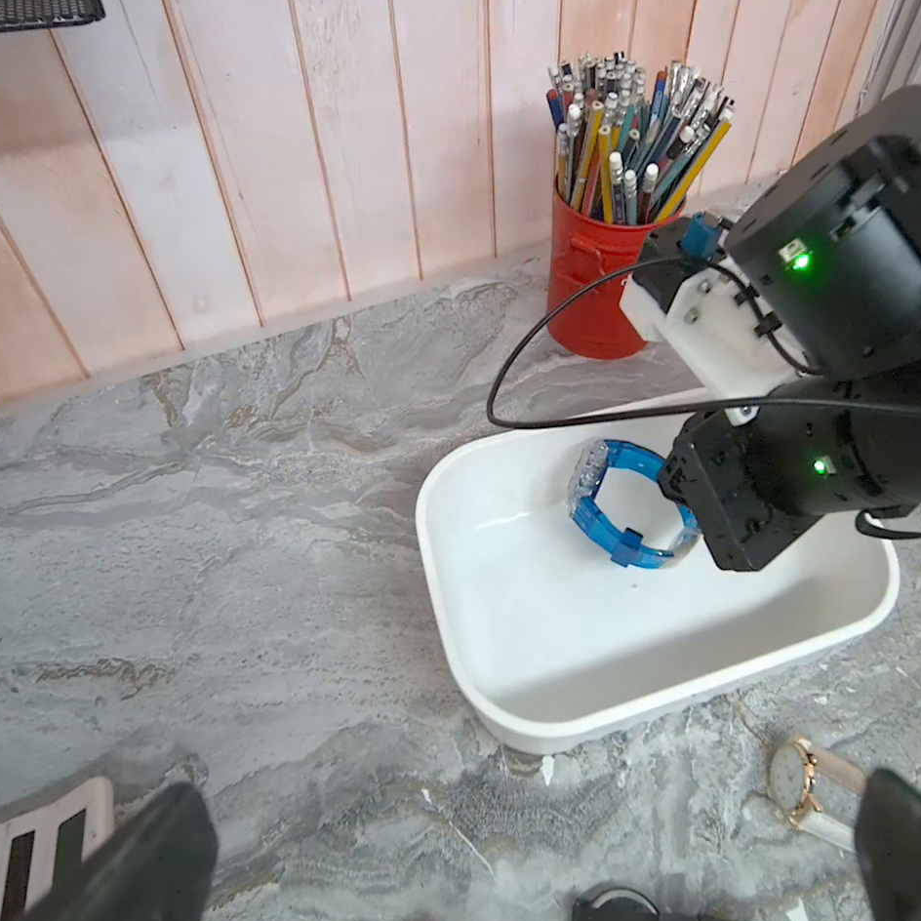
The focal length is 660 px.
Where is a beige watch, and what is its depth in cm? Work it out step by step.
Location: (819, 782)
Edges: (801, 829), (835, 755)
Size in pixels = sqrt((835 - 801)^2 + (829 - 755)^2) = 81 px
Real size: about 4.1 cm
Distance = focal length * real size / size in pixels = 660 * 4.1 / 81 = 33.4 cm
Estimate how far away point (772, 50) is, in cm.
64.0
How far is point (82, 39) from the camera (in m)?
0.387
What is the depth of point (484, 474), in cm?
38.8
